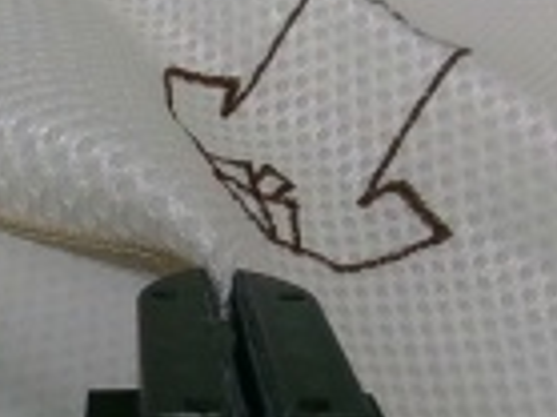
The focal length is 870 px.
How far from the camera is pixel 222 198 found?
0.163m

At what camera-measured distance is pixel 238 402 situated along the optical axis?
0.085 meters

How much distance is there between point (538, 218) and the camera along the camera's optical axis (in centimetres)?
17.1

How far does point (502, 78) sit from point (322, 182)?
1.55 inches

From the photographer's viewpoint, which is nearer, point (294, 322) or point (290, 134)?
point (294, 322)

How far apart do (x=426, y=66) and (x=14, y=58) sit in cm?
8.1

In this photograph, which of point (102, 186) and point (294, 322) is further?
point (102, 186)

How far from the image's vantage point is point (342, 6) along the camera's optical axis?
7.42 inches

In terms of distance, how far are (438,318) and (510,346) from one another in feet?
0.043

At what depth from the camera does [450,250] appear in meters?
0.171

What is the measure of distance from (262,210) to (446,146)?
3.7cm

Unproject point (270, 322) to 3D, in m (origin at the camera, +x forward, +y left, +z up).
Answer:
(0.094, 0.001, -0.012)

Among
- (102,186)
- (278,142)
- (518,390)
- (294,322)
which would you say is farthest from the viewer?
(278,142)

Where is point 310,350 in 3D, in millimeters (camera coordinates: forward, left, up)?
(89, -3, -15)

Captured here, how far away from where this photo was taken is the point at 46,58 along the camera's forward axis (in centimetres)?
16.6

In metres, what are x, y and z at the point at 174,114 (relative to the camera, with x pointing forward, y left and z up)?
(0.182, 0.022, 0.019)

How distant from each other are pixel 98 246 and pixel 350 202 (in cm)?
5.5

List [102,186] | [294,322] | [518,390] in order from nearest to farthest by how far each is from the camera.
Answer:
[294,322] → [102,186] → [518,390]

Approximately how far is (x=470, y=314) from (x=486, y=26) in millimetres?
80

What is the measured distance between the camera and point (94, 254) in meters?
0.149

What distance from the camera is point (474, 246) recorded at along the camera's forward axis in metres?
0.171

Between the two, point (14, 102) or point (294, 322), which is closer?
point (294, 322)

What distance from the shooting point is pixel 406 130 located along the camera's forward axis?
179mm
